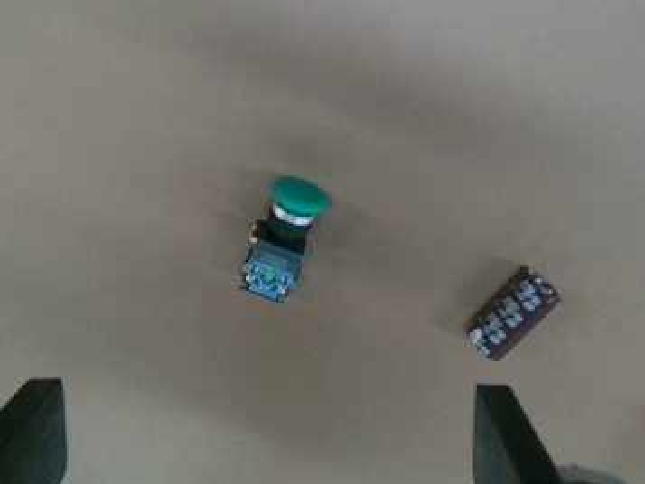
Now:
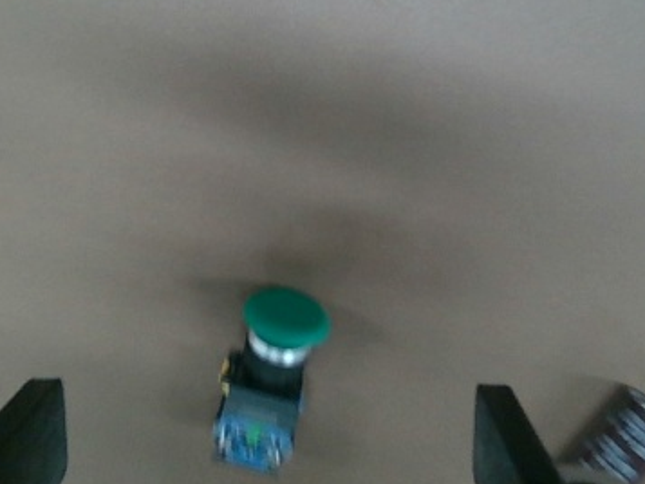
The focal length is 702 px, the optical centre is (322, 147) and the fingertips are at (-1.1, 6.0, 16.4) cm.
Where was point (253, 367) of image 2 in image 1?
[273, 227]
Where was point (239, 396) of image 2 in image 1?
[263, 246]
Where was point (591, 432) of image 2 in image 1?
[499, 295]
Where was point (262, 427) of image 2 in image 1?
[277, 268]
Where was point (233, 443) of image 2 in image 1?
[255, 278]
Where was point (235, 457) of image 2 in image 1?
[255, 287]
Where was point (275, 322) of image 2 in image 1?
[292, 197]
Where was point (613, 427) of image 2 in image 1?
[513, 291]
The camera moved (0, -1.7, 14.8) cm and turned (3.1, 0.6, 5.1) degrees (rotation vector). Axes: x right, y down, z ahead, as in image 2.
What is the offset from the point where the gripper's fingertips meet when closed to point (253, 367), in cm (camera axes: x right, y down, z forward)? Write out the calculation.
Same point in image 1: (273, 227)
Lens distortion: small
Corrected for the turn = (273, 227) rotated by (-3.1, -0.6, -5.1) degrees = (274, 270)
Shift in y = 270 - 367 = -97 px
Pixels from centre = 270 - 147 = 123 px
Depth = (focal length × move down - pixels from centre × move ahead) / shift = (702 × (-1.7) - 123 × 14.8) / (-97) = (-1193.4 - 1820.4) / (-97) = -3013.8 / (-97) = 31.1 cm
Right of the camera = (x - centre x) × depth / focal length = (253 - 322) × 31.1 / 702 = -3.1 cm
Down from the camera = (y - centre y) × depth / focal length = (367 - 147) × 31.1 / 702 = 9.7 cm
From the fingertips = (right, down, depth) - fingertips = (-3.1, 9.7, 31.1) - (-1.1, 6.0, 16.4) = (-2.0, 3.7, 14.7) cm
Is that point where the fingertips would close? no
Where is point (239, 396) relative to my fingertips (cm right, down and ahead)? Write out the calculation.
Same point in image 1: (263, 246)
Lens distortion: small
Corrected for the turn = (263, 246) rotated by (-3.1, -0.6, -5.1) degrees = (266, 290)
Shift in y = 290 - 396 = -106 px
Pixels from centre = 290 - 147 = 143 px
Depth = (focal length × move down - pixels from centre × move ahead) / shift = (702 × (-1.7) - 143 × 14.8) / (-106) = (-1193.4 - 2116.4) / (-106) = -3309.8 / (-106) = 31.2 cm
Right of the camera = (x - centre x) × depth / focal length = (239 - 322) × 31.2 / 702 = -3.7 cm
Down from the camera = (y - centre y) × depth / focal length = (396 - 147) × 31.2 / 702 = 11.1 cm
From the fingertips = (right, down, depth) - fingertips = (-3.7, 11.1, 31.2) - (-1.1, 6.0, 16.4) = (-2.6, 5.1, 14.8) cm
Is that point where the fingertips would close? no
